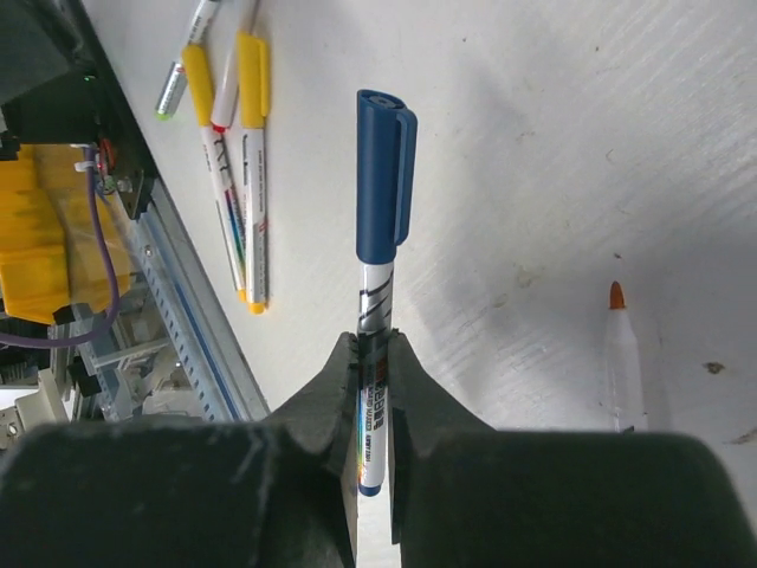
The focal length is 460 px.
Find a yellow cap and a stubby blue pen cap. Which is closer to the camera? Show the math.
Yellow cap: at (251, 47), depth ≈ 20.6 cm
Stubby blue pen cap: at (387, 124), depth ≈ 10.2 cm
Compare the depths: 10.2 < 20.6
Closer: stubby blue pen cap
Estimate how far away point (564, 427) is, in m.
0.145
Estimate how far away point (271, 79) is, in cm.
21.4
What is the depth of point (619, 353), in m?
0.126
